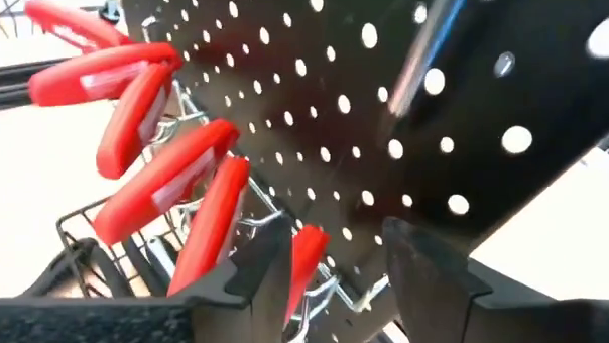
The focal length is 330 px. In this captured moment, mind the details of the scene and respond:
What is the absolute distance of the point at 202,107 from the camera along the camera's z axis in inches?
8.11

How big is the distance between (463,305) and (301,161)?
9.8 centimetres

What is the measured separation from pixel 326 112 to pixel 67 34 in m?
0.157

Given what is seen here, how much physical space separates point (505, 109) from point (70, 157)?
49.0cm

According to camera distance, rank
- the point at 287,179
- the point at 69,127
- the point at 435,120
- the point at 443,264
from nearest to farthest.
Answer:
the point at 443,264
the point at 435,120
the point at 287,179
the point at 69,127

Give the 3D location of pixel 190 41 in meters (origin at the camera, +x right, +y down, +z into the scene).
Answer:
(-0.066, -0.074, 0.188)

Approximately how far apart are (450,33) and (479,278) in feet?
0.202

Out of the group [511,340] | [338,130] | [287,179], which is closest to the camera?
[511,340]

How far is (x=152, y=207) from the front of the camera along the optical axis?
0.119m

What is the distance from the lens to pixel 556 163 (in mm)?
77

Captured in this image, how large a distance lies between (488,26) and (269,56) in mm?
88

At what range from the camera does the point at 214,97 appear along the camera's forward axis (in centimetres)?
18.9

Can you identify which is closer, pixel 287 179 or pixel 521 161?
pixel 521 161

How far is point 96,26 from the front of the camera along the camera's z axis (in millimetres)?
176

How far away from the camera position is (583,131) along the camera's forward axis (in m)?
0.072

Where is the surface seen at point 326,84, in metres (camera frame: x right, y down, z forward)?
(0.008, -0.033, 0.122)

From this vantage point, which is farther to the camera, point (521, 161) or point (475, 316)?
point (521, 161)

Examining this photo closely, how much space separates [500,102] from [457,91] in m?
0.011

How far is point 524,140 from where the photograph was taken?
0.265ft

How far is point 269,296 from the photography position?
0.071 m

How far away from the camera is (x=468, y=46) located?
83 millimetres

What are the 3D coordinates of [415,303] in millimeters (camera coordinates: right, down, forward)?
(28, 33, 80)
